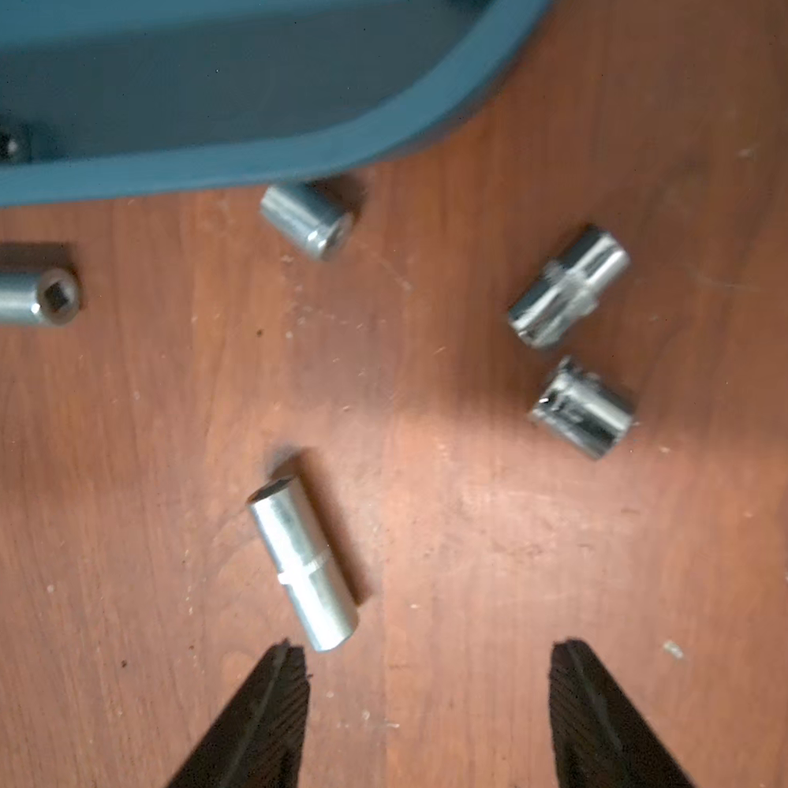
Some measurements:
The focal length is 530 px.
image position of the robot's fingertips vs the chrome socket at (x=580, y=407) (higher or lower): lower
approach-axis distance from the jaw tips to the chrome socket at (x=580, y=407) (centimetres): 4.9
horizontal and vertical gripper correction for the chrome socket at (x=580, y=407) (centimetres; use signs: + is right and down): 3.3, -2.5
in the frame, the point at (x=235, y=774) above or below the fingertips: below
